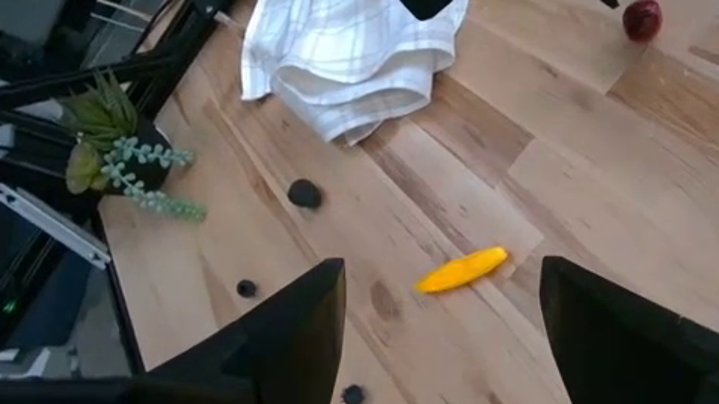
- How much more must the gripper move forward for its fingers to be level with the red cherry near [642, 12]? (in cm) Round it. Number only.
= 20
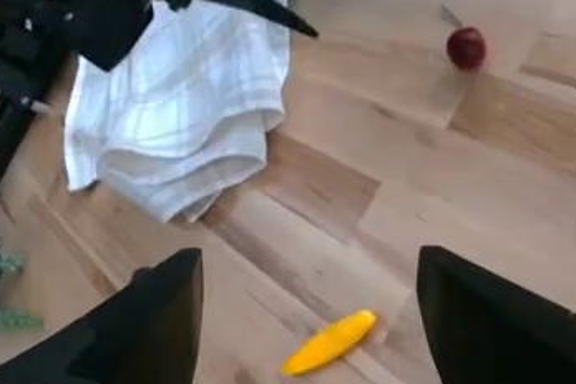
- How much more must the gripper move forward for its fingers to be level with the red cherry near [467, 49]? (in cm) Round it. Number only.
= 21
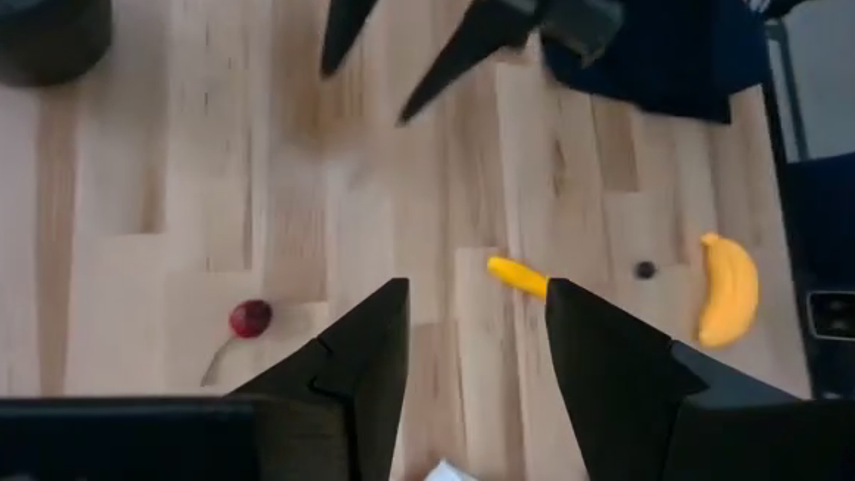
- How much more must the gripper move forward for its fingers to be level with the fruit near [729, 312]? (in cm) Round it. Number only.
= 25
